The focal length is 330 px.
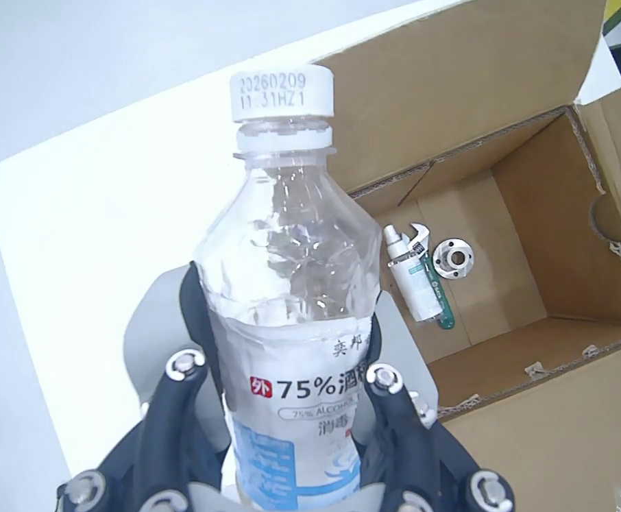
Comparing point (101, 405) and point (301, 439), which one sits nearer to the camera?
point (301, 439)

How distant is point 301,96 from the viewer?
0.315 ft

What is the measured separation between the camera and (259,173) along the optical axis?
10.2 centimetres

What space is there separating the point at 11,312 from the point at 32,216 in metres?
0.927

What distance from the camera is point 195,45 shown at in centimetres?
125.4

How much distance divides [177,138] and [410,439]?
20.97 inches

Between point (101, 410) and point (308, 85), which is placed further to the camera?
point (101, 410)

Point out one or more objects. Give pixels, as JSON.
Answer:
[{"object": "clear bottle", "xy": [289, 263]}]

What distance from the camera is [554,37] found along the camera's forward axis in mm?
268

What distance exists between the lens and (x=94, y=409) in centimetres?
44.8

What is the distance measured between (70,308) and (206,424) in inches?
20.16

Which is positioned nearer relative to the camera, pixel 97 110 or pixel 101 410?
pixel 101 410

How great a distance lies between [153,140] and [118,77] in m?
1.000

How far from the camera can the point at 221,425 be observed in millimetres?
89

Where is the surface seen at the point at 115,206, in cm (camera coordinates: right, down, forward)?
(-29.7, -7.7, 48.7)

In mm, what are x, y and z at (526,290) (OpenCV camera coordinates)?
(307, 49, 472)

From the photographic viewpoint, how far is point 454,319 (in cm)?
47.1

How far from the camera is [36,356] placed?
45.5 centimetres
